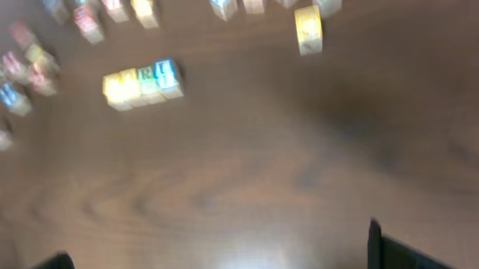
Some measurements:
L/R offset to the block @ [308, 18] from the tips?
right 12.5 centimeters
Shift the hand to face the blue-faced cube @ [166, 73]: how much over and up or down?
left 7.2 centimeters and up 0.9 centimeters
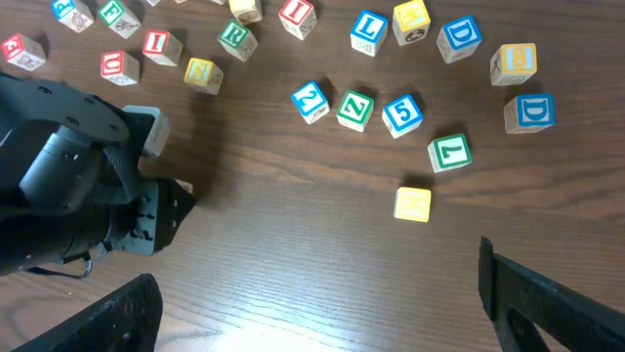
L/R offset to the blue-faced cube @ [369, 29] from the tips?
right 6.2 centimeters
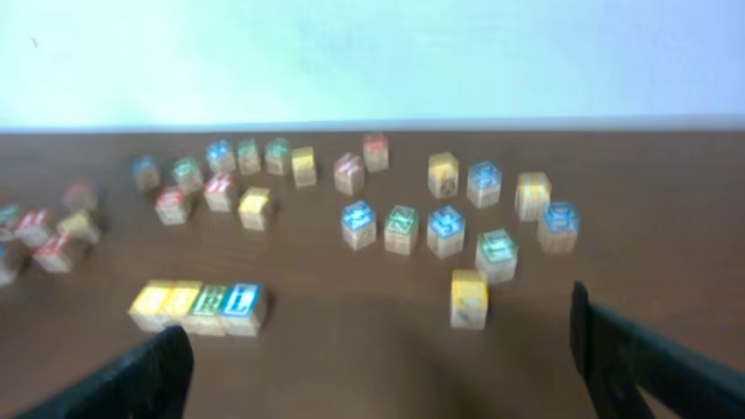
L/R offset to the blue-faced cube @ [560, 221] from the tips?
right 20.1 centimeters
